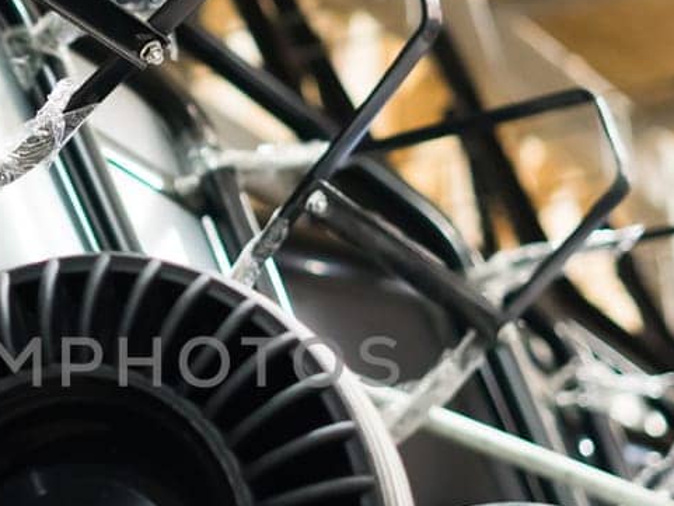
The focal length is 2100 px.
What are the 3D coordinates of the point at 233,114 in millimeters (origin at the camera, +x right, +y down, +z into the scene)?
(-152, -203, 3089)

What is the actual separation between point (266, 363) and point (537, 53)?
2459 mm

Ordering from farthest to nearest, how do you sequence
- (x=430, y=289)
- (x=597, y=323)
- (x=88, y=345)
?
(x=597, y=323) > (x=430, y=289) > (x=88, y=345)

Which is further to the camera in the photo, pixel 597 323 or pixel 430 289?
pixel 597 323

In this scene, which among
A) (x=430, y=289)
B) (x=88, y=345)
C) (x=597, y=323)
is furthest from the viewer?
(x=597, y=323)

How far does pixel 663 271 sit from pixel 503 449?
234 centimetres

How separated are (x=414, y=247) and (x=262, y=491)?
64 centimetres

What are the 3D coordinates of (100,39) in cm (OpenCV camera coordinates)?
(-12, -11, 105)

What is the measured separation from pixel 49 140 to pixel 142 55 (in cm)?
6

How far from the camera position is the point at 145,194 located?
1693 mm

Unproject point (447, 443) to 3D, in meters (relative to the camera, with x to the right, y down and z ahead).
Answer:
(0.10, 0.17, 1.86)

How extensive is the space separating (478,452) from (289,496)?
2.96ft

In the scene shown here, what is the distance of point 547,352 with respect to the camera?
2568 mm

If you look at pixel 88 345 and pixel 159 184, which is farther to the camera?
pixel 159 184

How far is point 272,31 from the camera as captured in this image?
7.60 feet

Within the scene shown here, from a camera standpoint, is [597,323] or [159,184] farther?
[597,323]

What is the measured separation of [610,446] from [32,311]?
1322 mm

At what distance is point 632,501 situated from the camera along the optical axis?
1628 mm

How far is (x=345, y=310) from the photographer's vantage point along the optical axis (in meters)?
1.90

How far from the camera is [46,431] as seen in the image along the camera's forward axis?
934mm

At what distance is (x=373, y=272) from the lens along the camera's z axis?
1.96 metres

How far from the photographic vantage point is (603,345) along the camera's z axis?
2.54 metres

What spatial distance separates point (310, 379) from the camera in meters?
0.92
